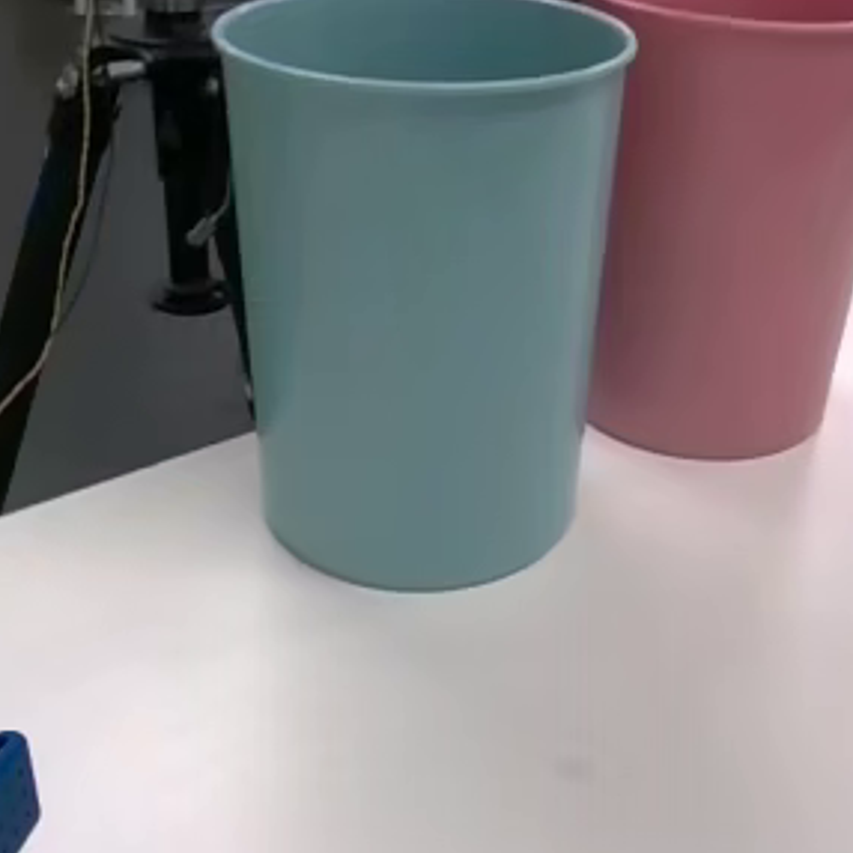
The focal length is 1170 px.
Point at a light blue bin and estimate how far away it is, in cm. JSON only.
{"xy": [416, 305], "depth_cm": 43.4}
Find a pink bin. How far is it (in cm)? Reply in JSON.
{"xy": [744, 216], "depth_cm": 53.4}
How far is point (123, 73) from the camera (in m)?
0.809
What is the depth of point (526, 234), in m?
0.431
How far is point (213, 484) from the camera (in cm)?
57.5
